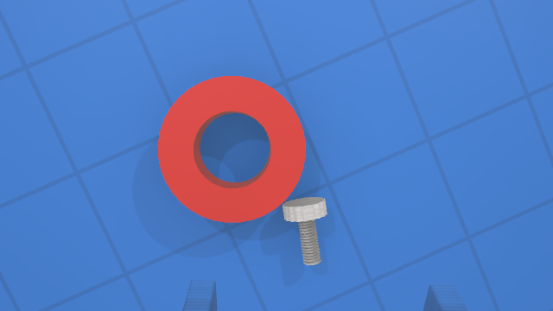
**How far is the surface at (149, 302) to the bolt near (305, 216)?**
About 8.5 cm.

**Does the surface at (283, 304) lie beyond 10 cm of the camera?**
Yes.

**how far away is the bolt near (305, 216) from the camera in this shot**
About 16.6 cm.

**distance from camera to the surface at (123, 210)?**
About 18.1 cm.

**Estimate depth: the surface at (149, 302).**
About 18.4 cm.

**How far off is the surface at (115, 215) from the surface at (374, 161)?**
About 12.2 cm.

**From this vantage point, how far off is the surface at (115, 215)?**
About 18.1 cm.

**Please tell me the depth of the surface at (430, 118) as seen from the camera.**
About 18.5 cm.

